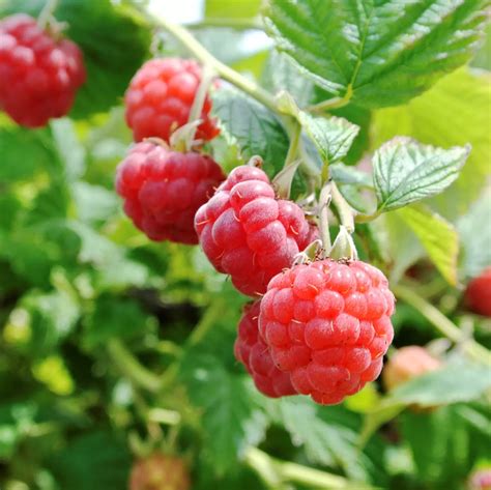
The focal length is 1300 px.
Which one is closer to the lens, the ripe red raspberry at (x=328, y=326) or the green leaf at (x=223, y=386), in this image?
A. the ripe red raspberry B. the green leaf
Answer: A. the ripe red raspberry
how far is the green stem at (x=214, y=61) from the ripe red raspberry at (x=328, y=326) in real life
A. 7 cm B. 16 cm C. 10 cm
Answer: A. 7 cm
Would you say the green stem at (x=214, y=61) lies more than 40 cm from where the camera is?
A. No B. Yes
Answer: A. No
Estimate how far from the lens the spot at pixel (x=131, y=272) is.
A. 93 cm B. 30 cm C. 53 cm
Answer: B. 30 cm
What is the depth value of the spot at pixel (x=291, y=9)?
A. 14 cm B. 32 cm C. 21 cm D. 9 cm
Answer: C. 21 cm
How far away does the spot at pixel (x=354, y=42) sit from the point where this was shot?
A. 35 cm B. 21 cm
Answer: B. 21 cm
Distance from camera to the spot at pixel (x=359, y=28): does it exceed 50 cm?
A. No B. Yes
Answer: A. No
